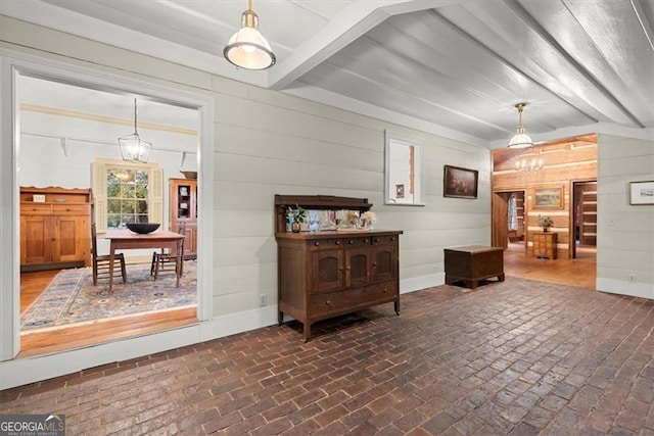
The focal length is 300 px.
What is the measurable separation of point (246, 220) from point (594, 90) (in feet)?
14.1

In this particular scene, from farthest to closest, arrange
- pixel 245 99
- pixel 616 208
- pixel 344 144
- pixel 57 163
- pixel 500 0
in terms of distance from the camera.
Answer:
pixel 57 163
pixel 616 208
pixel 344 144
pixel 245 99
pixel 500 0

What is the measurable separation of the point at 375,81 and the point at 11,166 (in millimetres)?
3423

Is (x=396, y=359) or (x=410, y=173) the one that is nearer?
(x=396, y=359)

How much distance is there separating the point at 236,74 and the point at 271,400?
9.91ft

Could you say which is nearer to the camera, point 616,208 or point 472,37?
point 472,37

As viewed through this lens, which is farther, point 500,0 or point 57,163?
point 57,163

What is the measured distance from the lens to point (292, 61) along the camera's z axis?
293 centimetres

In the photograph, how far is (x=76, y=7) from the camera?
7.57 feet

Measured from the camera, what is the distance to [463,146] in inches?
227

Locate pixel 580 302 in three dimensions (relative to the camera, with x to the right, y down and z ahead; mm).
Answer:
(3580, 1196, 4211)

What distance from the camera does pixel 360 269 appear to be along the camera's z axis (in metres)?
3.37

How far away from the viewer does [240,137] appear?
3176 millimetres

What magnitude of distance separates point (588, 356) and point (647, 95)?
3220 millimetres

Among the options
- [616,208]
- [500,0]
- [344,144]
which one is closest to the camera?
[500,0]

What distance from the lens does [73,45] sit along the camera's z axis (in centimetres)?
239

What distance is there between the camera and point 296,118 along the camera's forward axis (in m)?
3.57

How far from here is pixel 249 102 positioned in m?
3.24

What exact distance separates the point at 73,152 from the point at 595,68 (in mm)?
8559

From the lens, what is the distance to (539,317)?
3635mm

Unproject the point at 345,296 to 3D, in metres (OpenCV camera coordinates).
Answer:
(0.21, 0.85, 3.24)

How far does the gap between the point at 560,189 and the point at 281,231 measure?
29.4 ft

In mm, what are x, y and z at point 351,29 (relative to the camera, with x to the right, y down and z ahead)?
(183, -1440, 2275)
